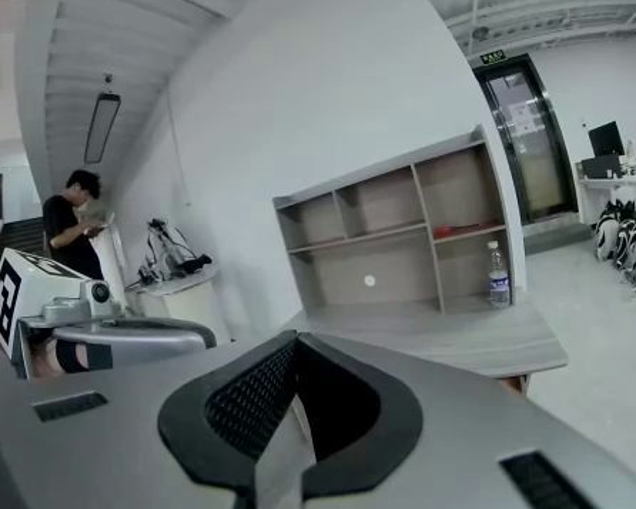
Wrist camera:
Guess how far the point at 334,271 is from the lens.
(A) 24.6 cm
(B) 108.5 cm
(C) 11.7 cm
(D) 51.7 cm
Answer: B
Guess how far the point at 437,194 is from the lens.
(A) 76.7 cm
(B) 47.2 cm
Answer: A
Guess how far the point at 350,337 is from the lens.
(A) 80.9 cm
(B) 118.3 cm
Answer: A
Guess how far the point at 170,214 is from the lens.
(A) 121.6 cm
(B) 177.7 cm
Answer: B
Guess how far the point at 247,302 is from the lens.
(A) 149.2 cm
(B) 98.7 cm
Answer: A
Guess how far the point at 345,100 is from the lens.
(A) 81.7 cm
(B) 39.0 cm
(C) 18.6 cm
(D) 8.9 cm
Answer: A
